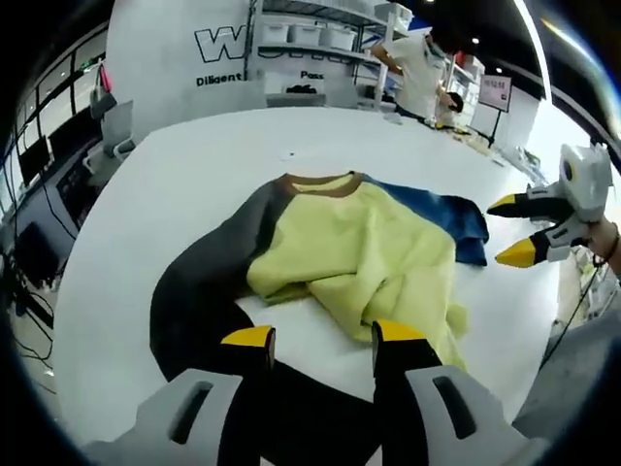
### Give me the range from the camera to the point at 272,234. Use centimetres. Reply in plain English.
Seen from the camera, the point at 272,234 lies at a depth of 23.2 centimetres.

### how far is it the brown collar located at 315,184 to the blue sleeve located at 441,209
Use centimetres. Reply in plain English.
The real-world distance between the brown collar located at 315,184 and the blue sleeve located at 441,209 is approximately 22.6 centimetres.

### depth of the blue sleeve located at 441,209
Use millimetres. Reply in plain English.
In camera coordinates, the blue sleeve located at 441,209 has a depth of 315 millimetres.

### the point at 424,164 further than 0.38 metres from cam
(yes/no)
Yes

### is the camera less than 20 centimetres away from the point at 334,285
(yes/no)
Yes

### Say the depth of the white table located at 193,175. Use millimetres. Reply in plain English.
From the lens, the white table located at 193,175 is about 333 millimetres away.

